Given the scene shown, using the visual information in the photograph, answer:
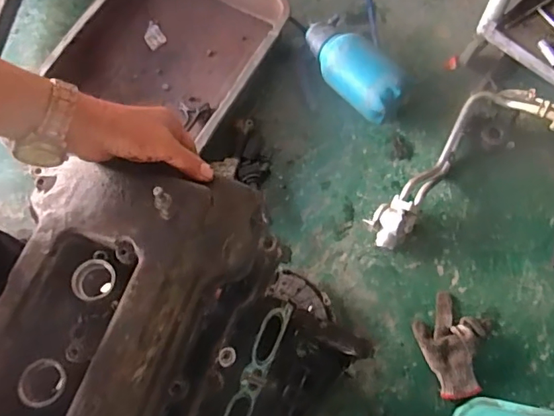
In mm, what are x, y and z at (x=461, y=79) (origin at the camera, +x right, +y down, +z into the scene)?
(445, -311, 1187)

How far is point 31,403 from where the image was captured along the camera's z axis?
1.325 feet

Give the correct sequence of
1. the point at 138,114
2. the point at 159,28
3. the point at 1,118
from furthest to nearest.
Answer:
1. the point at 159,28
2. the point at 138,114
3. the point at 1,118

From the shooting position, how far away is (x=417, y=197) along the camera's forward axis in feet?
3.328

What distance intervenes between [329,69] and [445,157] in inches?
12.85

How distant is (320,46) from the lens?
45.73 inches

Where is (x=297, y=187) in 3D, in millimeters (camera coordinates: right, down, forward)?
(45, -44, 1088)

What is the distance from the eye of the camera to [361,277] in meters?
1.045

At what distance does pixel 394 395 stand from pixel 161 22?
1.023 meters

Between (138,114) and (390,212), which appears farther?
(390,212)

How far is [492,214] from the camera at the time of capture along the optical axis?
1.028 m

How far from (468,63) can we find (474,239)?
44.5 cm

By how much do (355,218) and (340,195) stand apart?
61 mm

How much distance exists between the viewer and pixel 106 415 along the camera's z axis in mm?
383

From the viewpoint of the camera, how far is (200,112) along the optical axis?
1.168m

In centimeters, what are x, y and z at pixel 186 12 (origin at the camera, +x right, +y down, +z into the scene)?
(-22.7, -49.0, 127.4)

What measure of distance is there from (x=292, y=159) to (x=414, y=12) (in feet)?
1.725

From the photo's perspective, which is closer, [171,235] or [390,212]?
[171,235]

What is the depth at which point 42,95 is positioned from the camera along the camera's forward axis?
40.3 cm

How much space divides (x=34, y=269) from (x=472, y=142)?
0.940 m

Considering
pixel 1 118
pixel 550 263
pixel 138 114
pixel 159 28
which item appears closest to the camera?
pixel 1 118

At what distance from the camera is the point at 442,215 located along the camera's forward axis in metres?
1.065
